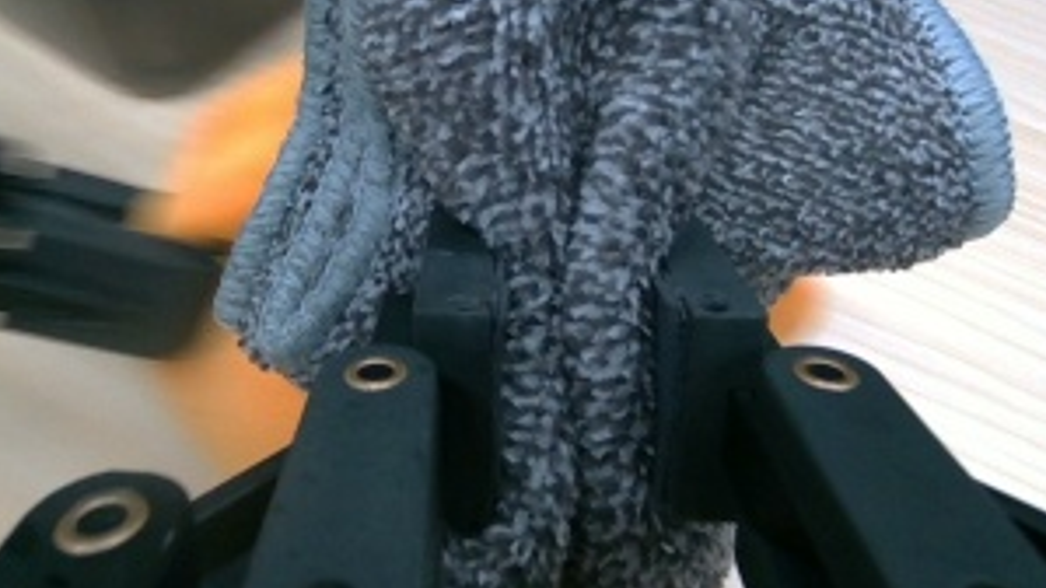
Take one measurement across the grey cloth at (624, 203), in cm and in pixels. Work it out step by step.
Real size ≈ 9.2 cm
Opposite edges: (260, 203), (1009, 203)
Size in pixels = 1009 − 260 = 749 px
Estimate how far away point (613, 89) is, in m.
0.08
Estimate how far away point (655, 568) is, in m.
0.09
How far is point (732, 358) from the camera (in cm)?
7.6
